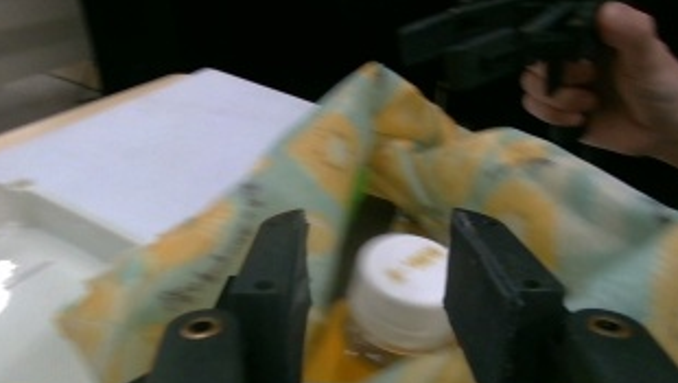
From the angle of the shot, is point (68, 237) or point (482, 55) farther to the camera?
point (68, 237)

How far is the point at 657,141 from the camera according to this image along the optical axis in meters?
0.318

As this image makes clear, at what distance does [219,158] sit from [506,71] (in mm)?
309

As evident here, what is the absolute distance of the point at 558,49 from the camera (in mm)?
265

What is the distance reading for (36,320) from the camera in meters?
0.291

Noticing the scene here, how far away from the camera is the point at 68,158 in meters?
0.452

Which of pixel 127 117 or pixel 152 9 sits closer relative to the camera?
pixel 127 117

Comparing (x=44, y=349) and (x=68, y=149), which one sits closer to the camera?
(x=44, y=349)

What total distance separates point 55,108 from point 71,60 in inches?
11.28

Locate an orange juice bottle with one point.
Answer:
(394, 289)

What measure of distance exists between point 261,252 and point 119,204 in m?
0.367

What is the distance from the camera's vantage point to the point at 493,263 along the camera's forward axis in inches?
3.13

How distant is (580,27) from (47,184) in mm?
424

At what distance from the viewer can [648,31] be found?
0.913 feet

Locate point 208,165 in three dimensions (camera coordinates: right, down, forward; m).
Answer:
(-0.130, -0.026, 0.475)

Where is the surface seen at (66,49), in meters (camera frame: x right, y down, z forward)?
(-0.996, -0.518, 1.744)

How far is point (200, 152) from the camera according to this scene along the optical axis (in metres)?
0.494

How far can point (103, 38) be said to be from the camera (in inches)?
54.87
